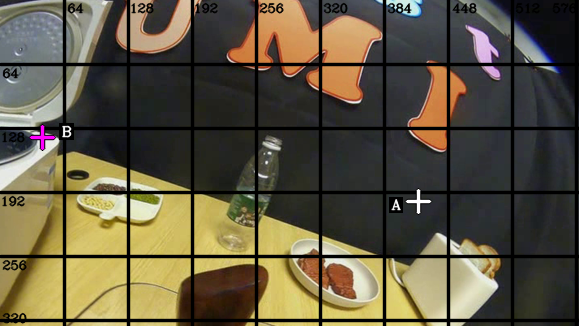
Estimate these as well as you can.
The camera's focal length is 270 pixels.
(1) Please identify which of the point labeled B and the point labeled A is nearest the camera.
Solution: The point labeled B
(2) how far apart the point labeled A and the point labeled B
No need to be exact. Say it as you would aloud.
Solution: Nine hundred twenty-eight millimetres
